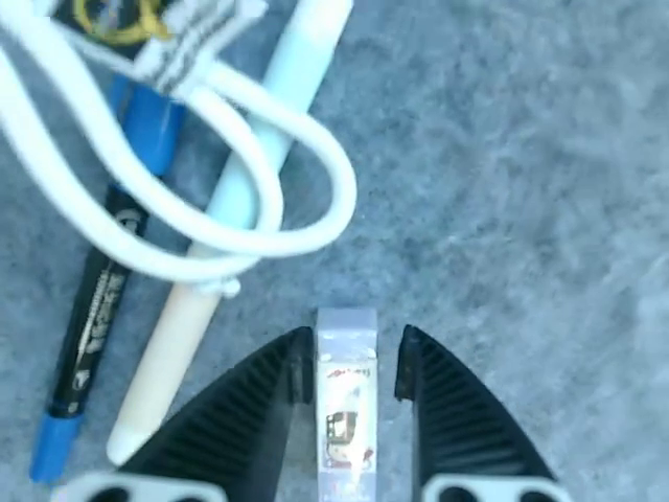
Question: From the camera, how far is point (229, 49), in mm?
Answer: The camera is 112 mm from point (229, 49).

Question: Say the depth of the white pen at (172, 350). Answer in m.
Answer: Roughly 0.124 m from the viewpoint.

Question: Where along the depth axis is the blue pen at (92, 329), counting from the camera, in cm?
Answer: Close to 12.2 cm.

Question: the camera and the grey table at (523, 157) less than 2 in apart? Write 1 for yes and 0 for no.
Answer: 0

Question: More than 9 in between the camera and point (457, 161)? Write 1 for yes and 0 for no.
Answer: 0

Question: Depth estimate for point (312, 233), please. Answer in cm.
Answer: It's 10.8 cm away.

